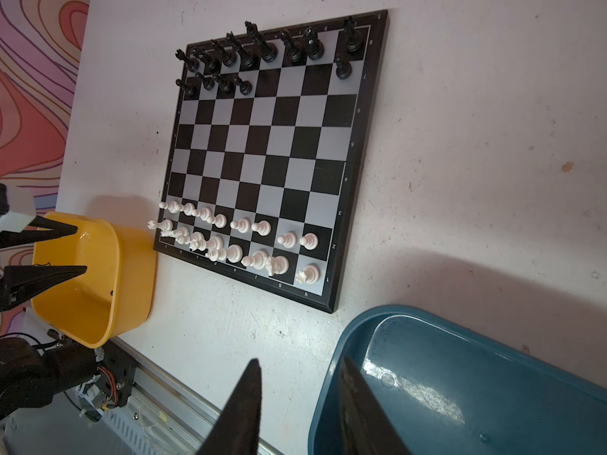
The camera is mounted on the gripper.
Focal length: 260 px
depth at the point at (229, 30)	35.4 centimeters
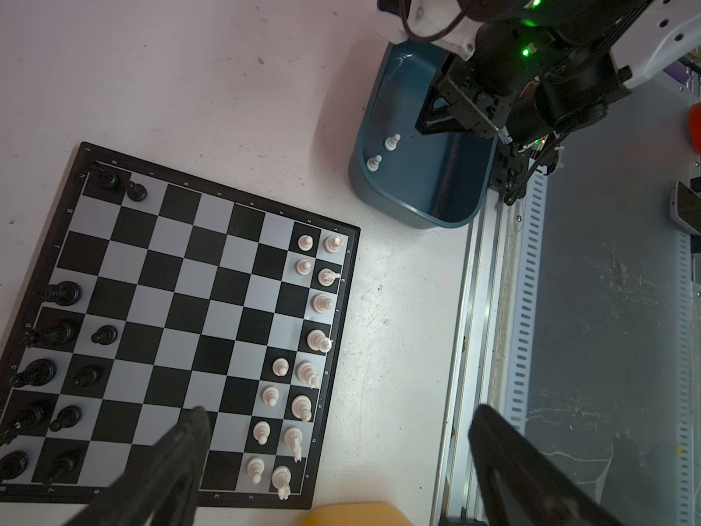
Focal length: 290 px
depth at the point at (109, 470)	24.5 centimeters
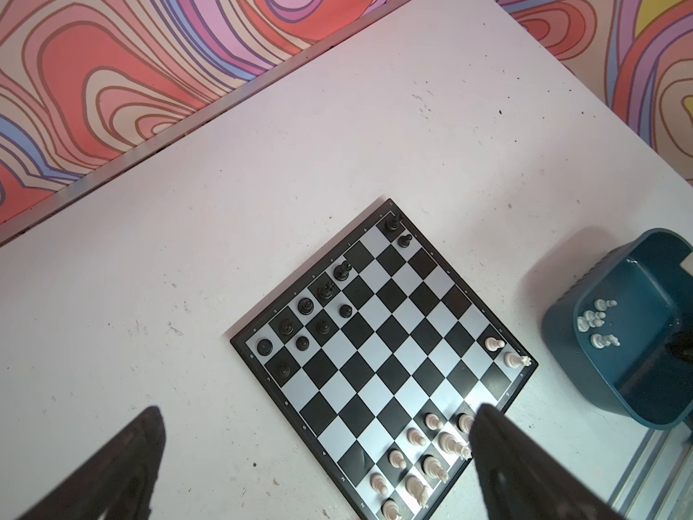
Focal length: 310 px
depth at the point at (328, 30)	54.6 centimeters
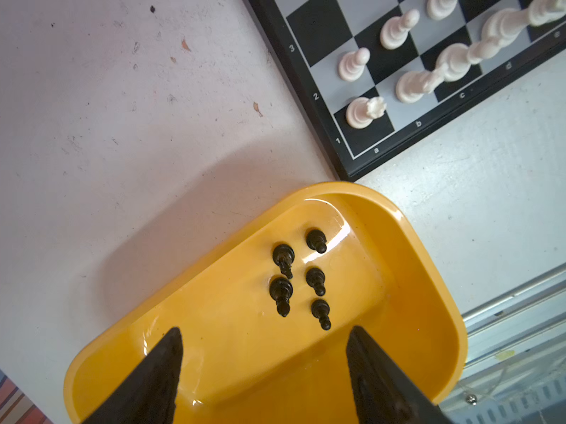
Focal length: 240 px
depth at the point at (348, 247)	20.1 centimeters
